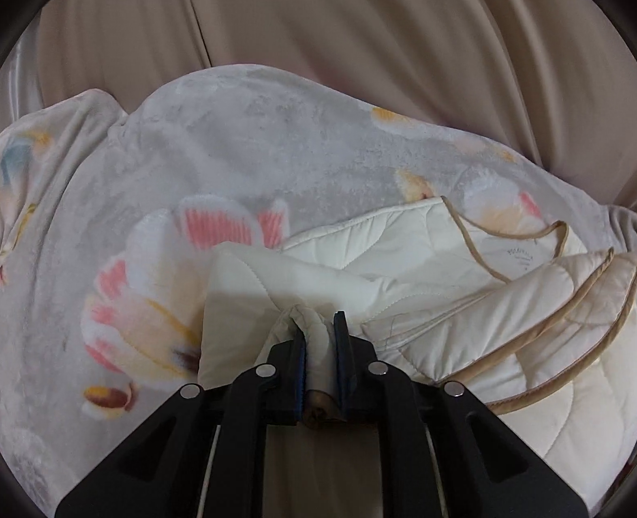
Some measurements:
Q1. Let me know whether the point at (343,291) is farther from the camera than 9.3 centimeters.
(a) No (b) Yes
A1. b

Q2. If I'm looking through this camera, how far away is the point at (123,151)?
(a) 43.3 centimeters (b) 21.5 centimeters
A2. b

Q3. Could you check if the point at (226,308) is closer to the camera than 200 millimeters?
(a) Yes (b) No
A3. a

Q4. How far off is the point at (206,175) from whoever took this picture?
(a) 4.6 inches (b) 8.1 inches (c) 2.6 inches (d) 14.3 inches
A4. b

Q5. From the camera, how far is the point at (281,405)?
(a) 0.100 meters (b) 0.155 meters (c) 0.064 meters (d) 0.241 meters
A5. c

